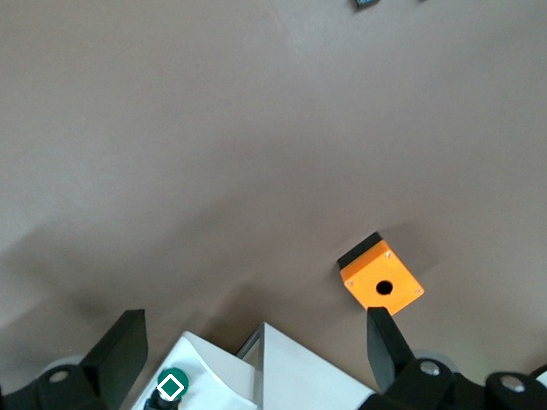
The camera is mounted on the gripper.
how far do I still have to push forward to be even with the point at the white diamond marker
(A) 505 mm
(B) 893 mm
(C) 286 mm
C
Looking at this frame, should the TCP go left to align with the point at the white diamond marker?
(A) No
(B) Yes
B
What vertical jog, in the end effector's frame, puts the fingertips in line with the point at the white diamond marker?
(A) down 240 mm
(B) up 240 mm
A
